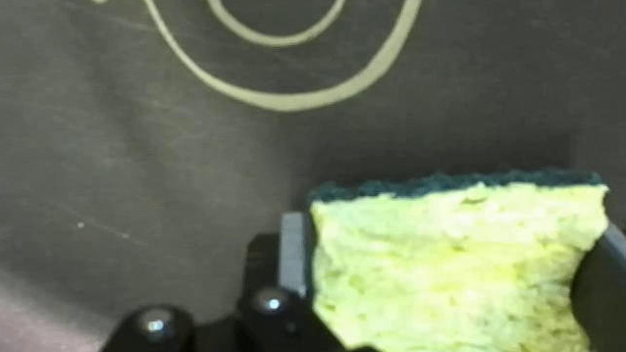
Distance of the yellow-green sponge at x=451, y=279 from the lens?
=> 6.2 inches
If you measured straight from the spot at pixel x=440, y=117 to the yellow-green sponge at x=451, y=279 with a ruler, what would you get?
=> 1.4 inches
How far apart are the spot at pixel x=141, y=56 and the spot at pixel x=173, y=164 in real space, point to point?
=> 1.1 inches
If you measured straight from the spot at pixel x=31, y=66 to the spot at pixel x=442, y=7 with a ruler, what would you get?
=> 3.6 inches
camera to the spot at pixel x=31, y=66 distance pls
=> 6.3 inches
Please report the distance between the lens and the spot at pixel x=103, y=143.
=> 6.7 inches
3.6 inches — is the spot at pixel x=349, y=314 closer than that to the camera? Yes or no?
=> no
